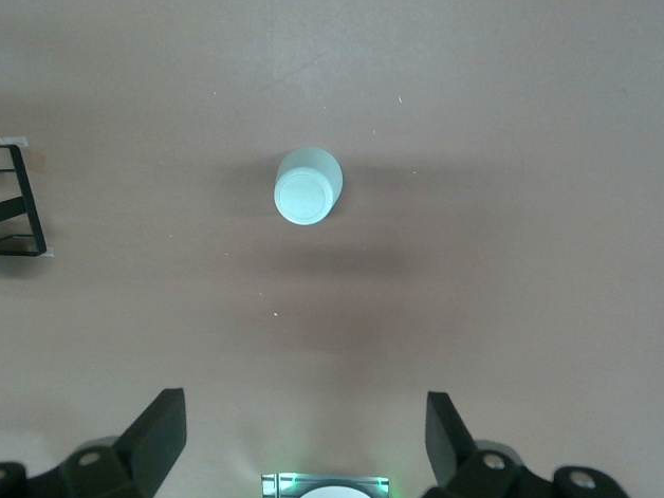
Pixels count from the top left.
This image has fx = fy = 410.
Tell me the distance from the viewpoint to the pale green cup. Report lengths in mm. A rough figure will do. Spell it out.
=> three hundred eighty-six millimetres
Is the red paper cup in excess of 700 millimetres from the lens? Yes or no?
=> can't see any red paper cup
